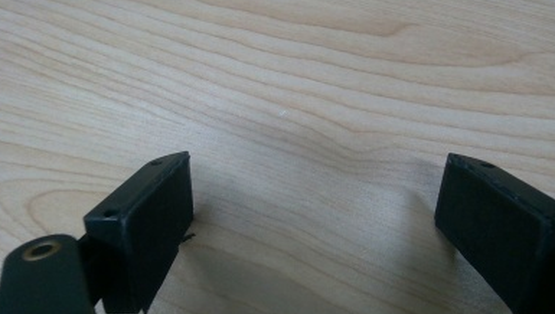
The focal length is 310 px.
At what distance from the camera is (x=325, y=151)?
4.59 inches

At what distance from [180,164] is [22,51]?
0.386 ft

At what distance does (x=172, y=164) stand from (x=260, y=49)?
3.11 inches

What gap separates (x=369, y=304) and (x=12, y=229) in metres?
0.118

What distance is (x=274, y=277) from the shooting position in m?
0.097

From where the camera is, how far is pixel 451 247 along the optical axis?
0.329 feet

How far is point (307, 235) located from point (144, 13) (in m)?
0.130

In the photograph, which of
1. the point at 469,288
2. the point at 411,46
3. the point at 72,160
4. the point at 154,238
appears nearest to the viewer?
the point at 154,238

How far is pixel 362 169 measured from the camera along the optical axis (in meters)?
0.113

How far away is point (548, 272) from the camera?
6.0cm

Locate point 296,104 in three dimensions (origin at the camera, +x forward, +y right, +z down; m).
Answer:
(0.126, 0.008, -0.021)

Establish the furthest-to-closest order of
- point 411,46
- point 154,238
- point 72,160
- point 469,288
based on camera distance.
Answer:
point 411,46, point 72,160, point 469,288, point 154,238

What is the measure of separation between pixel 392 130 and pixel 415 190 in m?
0.025

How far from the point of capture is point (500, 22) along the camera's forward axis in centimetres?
14.4

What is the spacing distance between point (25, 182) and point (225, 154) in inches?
2.83

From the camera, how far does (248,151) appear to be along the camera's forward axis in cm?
11.7

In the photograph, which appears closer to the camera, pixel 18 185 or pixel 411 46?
pixel 18 185

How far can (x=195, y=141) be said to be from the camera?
0.120 metres

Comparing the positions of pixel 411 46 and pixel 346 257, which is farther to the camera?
pixel 411 46

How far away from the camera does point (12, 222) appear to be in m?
0.106

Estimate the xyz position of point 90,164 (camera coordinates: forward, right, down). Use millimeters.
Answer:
(116, -69, 3)

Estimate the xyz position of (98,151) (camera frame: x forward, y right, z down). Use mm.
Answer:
(118, -67, -2)

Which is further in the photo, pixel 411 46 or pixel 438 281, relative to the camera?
pixel 411 46
